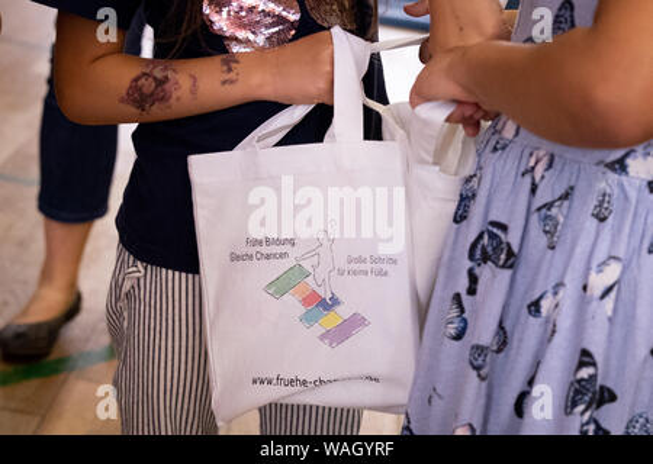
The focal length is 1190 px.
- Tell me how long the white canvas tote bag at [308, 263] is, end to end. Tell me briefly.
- Looks like 0.41 m.
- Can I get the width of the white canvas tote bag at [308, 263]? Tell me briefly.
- Roughly 0.23 m.
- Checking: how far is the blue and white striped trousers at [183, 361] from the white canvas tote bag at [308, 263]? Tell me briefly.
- About 0.22 m.
